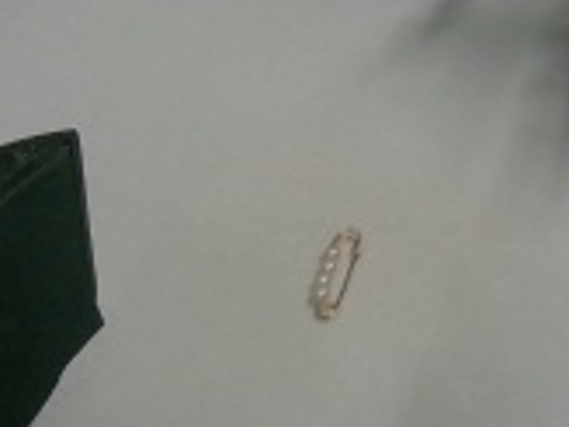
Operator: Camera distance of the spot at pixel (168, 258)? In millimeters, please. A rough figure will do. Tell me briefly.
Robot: The camera is separated from the spot at pixel (168, 258) by 258 mm.
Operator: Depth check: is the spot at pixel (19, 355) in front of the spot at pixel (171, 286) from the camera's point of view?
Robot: Yep.
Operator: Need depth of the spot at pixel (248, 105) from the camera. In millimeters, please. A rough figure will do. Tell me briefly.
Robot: Relative to the camera, the spot at pixel (248, 105) sits at a depth of 320 mm.
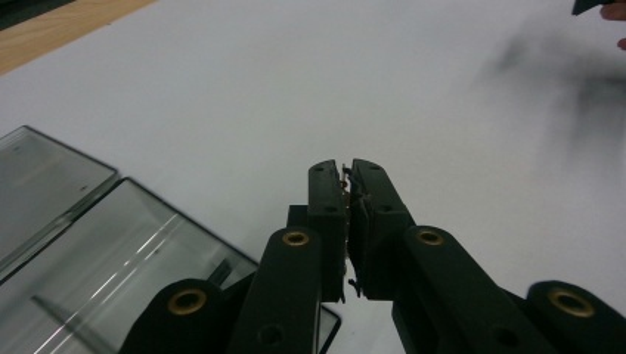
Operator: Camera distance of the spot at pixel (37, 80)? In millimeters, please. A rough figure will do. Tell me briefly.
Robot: The camera is separated from the spot at pixel (37, 80) by 250 mm.
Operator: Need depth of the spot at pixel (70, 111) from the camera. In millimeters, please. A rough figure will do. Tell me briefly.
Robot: Relative to the camera, the spot at pixel (70, 111) sits at a depth of 234 mm.
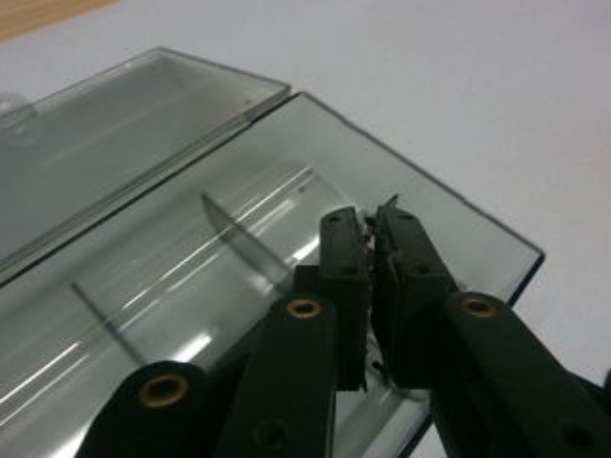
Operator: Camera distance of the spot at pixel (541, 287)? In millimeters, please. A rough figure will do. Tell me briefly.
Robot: The camera is separated from the spot at pixel (541, 287) by 186 mm.
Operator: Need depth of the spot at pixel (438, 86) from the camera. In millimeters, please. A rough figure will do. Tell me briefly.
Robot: Relative to the camera, the spot at pixel (438, 86) sits at a depth of 263 mm.
